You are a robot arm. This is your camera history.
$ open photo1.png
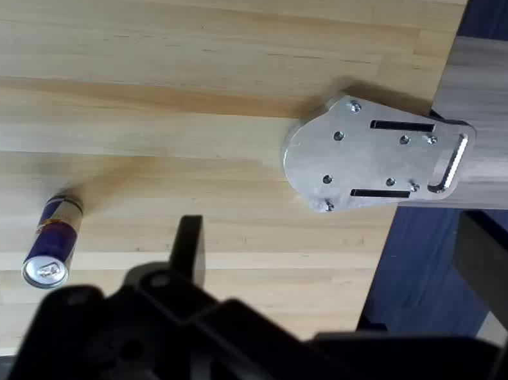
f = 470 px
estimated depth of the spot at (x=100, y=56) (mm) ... 547
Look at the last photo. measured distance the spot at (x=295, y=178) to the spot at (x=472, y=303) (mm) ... 1703
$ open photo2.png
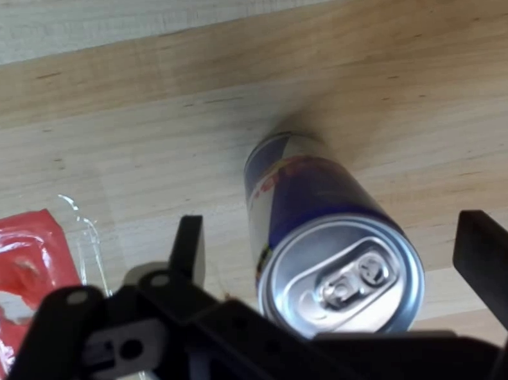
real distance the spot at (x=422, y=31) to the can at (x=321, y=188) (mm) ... 126
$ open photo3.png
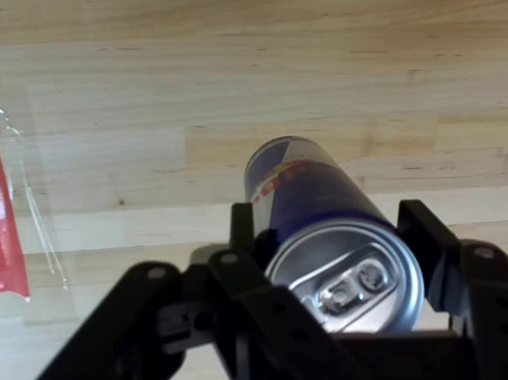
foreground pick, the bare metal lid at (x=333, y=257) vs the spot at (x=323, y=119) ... bare metal lid at (x=333, y=257)
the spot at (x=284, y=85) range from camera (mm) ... 335
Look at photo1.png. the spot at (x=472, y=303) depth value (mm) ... 2049
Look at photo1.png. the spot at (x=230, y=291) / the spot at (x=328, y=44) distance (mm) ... 418
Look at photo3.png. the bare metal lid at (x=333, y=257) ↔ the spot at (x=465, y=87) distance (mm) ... 259
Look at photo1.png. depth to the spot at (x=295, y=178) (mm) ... 674
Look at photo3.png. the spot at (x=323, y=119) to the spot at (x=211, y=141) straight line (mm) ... 84
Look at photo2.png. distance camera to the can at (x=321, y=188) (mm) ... 166
